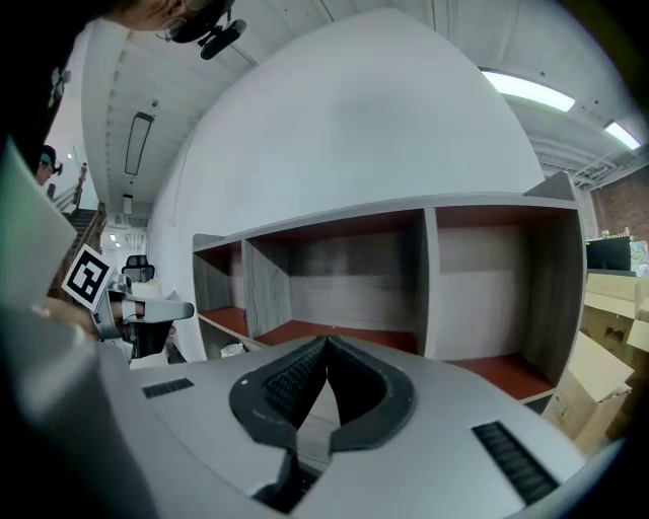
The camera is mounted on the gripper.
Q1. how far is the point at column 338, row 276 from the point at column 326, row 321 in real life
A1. approx. 11.4 cm

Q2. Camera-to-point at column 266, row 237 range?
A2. approx. 27.9 cm

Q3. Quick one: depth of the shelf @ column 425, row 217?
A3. approx. 14.9 cm

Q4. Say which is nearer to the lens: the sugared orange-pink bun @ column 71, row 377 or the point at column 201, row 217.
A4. no sugared orange-pink bun in this image

